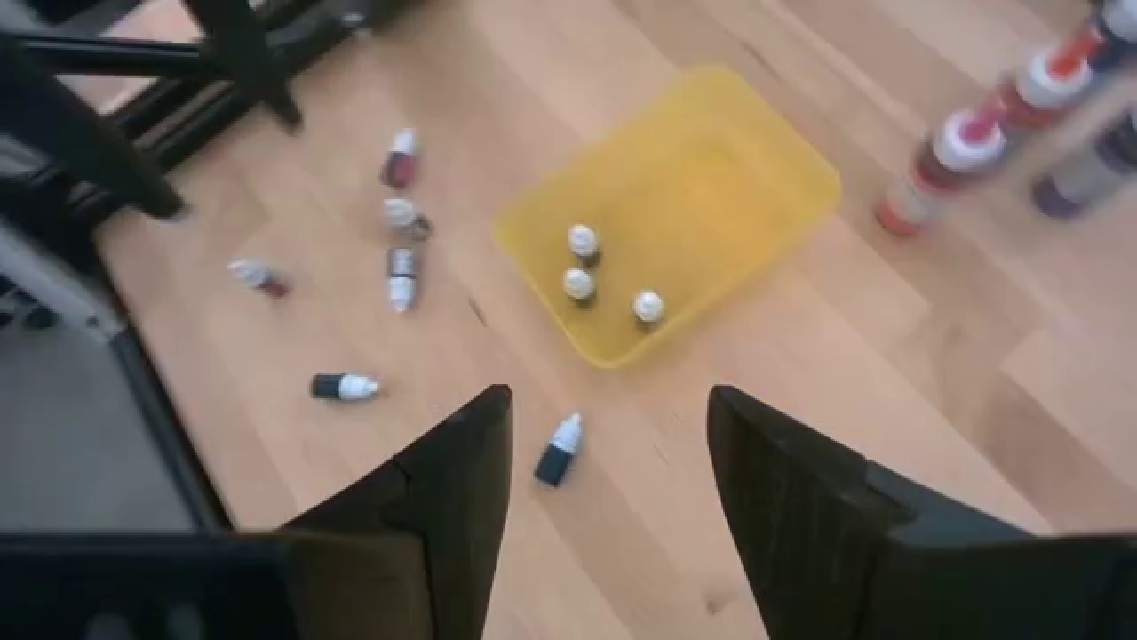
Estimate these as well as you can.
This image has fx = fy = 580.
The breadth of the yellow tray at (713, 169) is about 15.1cm.
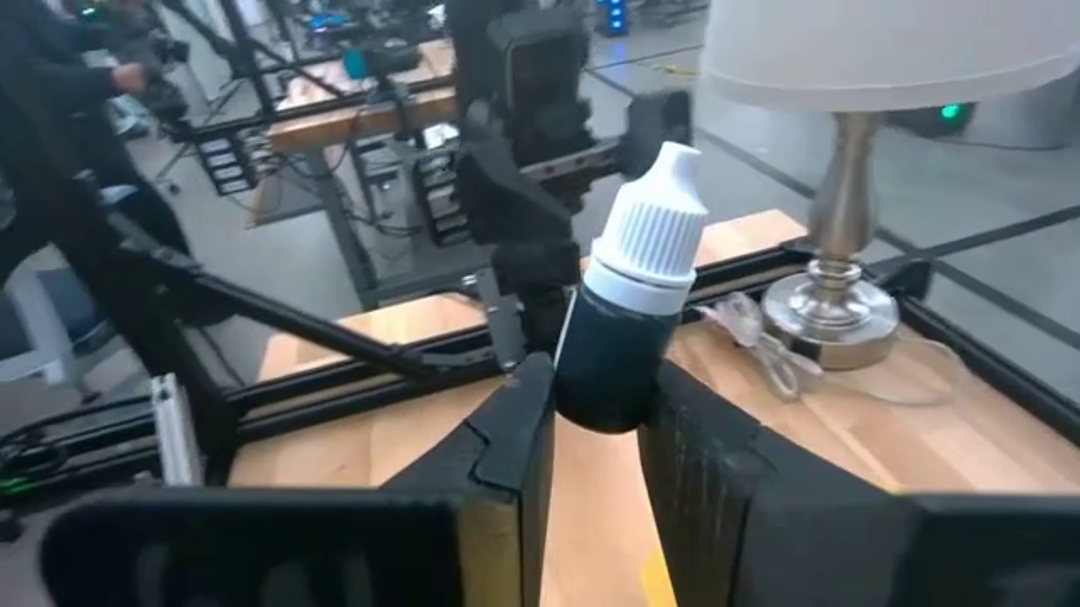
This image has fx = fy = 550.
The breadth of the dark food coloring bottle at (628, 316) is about 1.7cm.
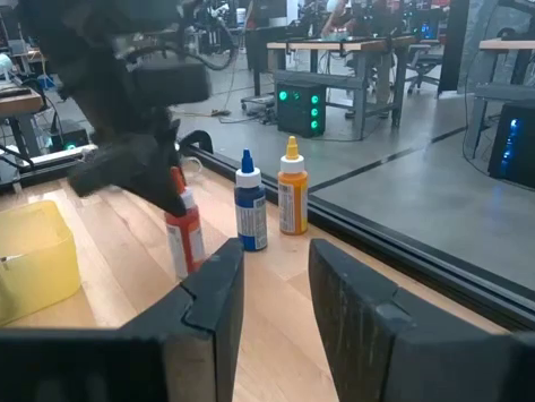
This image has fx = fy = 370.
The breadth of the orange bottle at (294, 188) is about 3.4cm.
